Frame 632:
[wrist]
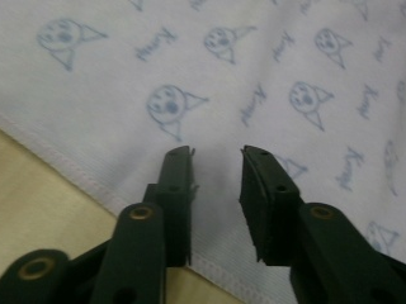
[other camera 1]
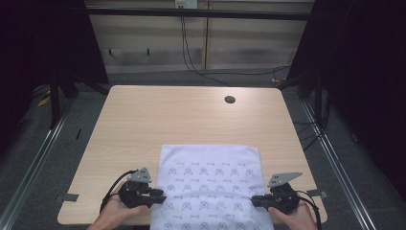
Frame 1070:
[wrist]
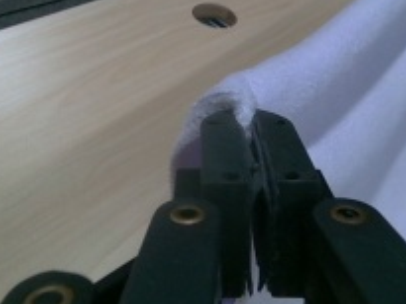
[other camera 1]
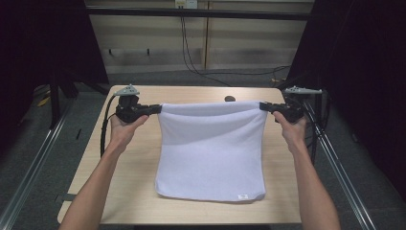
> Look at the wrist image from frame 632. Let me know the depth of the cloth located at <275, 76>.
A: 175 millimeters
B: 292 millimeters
A
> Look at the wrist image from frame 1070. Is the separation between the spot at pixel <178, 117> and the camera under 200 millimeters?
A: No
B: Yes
A
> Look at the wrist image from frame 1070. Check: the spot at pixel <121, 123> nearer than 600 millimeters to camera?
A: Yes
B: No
A
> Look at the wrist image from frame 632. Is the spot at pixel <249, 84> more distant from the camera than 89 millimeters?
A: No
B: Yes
B
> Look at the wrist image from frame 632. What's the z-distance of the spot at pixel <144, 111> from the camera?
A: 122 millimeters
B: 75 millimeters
A
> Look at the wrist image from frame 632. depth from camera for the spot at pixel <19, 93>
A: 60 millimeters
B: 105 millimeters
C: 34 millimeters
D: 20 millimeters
B
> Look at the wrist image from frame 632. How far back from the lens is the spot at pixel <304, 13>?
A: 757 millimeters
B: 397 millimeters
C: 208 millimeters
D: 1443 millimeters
C
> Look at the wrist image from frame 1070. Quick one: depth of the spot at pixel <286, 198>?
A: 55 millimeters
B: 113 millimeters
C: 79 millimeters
C
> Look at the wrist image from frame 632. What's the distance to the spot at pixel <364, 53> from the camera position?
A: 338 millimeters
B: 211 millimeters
B
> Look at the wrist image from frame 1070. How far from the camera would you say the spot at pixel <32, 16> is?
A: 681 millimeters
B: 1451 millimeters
B
